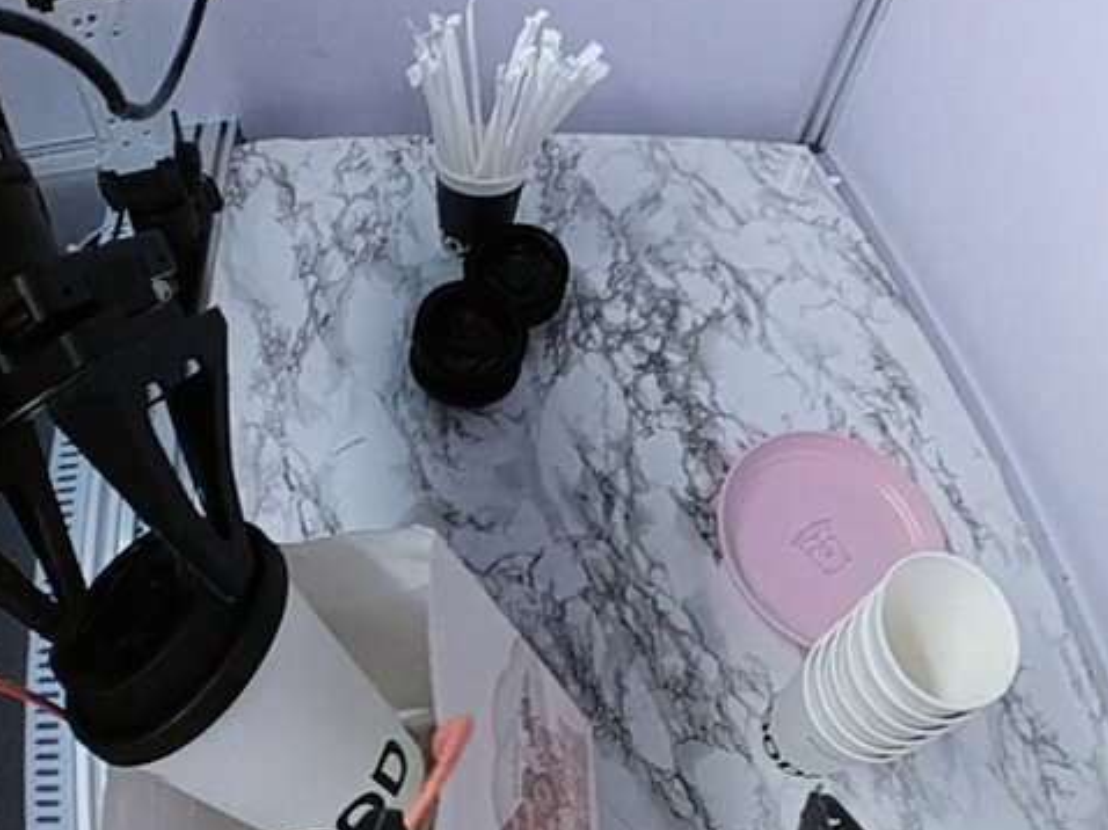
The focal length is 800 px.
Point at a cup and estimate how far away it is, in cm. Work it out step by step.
Pixel: (478, 209)
Edges: (439, 204), (514, 221)
Size in the image = sqrt((514 - 439)**2 + (221 - 204)**2) = 77 px
True size ~ 6.7 cm
Distance from the camera = focal length * true size / size in the image = 800 * 6.7 / 77 = 69.6 cm
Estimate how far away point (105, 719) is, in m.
0.183
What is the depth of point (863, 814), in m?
0.497
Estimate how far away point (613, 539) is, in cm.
58.9
